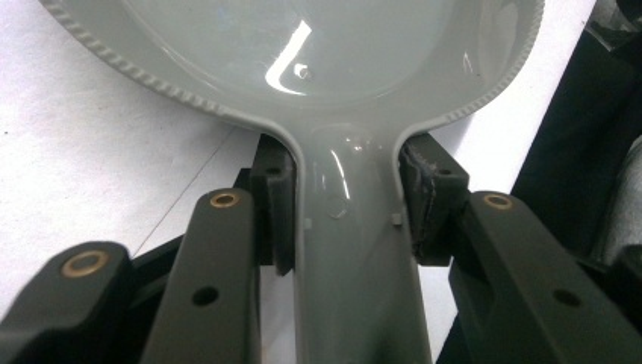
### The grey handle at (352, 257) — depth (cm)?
8.3cm

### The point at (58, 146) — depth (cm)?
9.7cm

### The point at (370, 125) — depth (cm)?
10.1cm

